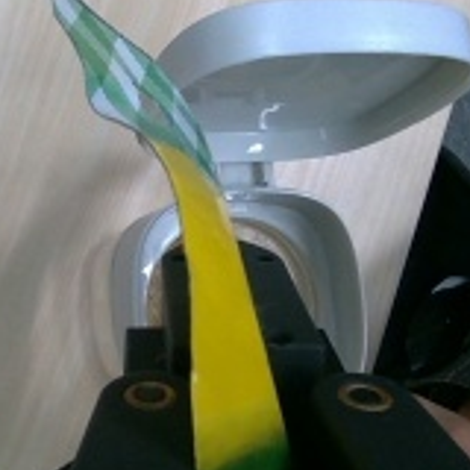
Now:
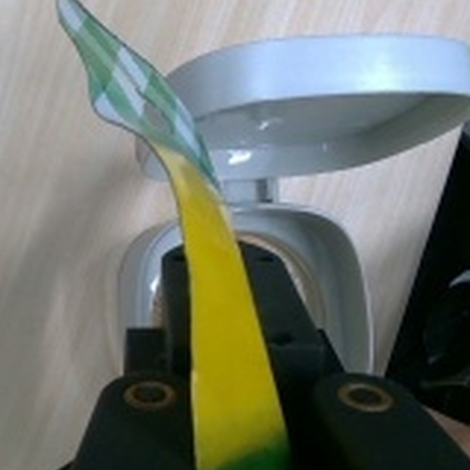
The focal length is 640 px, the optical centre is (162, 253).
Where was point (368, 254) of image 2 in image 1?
[353, 255]
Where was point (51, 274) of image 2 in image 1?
[39, 269]
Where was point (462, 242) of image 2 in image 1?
[442, 251]
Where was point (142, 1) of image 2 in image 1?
[133, 3]
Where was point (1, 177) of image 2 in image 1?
out of view
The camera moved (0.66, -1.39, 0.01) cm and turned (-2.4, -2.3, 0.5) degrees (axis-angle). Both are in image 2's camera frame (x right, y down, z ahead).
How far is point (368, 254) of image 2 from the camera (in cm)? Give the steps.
Match in image 1: (353, 255)
Lens distortion: small
Without the rotation = (353, 255) rotated by (2.4, 2.3, -0.5) degrees = (381, 226)
Disparity in y = 226 - 254 = -28 px
Pixels from centre = 226 - 253 = -27 px
Depth = (focal length * move down - pixels from centre * move ahead) / disparity = (640 * (-1.39) - (-27) * 0.01) / (-28) = (-889.6 - (-0.27)) / (-28) = -889.33 / (-28) = 31.8 cm
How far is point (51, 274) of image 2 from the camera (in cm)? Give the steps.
Match in image 1: (39, 269)
Lens distortion: small
Without the rotation = (39, 269) rotated by (2.4, 2.3, -0.5) degrees = (66, 243)
Disparity in y = 243 - 274 = -31 px
Pixels from centre = 243 - 253 = -10 px
Depth = (focal length * move down - pixels from centre * move ahead) / disparity = (640 * (-1.39) - (-10) * 0.01) / (-31) = (-889.6 - (-0.1)) / (-31) = -889.5 / (-31) = 28.7 cm
